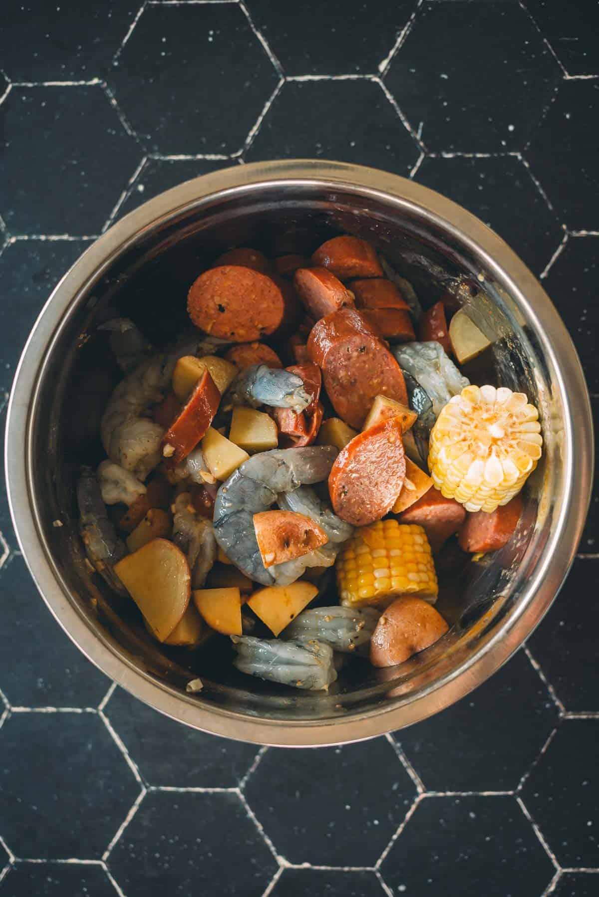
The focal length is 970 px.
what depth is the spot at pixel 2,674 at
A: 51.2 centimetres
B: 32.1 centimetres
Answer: A
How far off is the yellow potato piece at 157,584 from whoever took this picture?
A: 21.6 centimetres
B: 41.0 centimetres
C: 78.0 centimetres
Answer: B
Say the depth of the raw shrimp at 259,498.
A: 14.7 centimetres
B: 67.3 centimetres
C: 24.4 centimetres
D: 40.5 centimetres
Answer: D
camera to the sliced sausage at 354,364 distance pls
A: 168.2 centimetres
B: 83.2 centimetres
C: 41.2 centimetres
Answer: C
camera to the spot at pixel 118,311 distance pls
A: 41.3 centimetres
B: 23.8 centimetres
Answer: A
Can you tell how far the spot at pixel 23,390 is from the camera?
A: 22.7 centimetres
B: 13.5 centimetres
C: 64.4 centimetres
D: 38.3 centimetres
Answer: D
